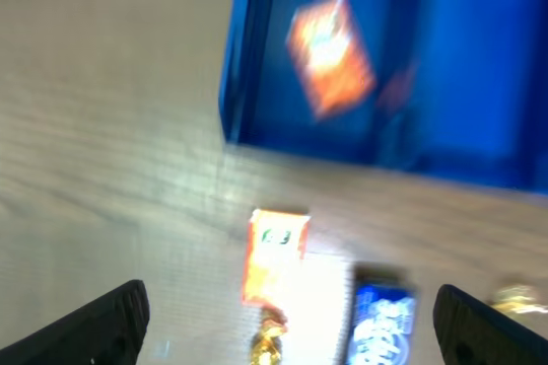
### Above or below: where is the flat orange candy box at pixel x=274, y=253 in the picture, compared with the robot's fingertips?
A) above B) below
A

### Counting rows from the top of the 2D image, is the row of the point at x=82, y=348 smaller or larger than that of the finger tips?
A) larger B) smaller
A

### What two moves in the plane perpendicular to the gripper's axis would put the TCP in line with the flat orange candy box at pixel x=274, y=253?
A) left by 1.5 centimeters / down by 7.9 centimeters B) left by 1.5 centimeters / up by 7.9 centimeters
A

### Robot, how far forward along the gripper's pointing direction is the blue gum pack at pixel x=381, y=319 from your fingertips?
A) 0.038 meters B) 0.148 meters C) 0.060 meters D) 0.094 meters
D

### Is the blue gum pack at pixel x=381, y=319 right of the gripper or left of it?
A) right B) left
A

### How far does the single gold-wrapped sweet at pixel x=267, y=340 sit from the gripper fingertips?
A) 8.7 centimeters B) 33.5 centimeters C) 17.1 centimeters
C

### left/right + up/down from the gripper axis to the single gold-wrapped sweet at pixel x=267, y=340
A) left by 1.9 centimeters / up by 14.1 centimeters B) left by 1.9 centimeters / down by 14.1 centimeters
B

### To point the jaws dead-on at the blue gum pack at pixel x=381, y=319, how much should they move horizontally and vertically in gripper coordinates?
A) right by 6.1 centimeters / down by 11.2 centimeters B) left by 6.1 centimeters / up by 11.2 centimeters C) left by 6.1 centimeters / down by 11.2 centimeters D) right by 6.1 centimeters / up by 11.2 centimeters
A

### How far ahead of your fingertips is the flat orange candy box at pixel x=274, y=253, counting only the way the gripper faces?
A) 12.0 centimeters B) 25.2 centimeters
A

